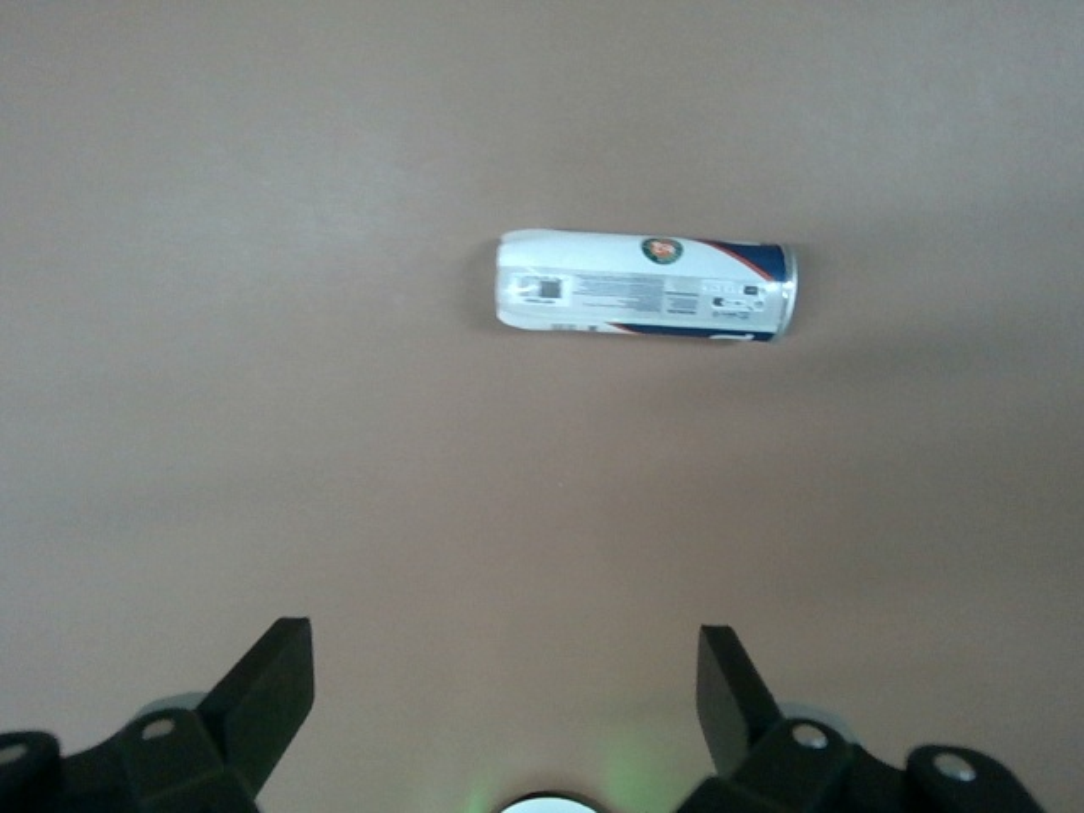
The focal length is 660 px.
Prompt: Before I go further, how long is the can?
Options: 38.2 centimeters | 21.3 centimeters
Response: 21.3 centimeters

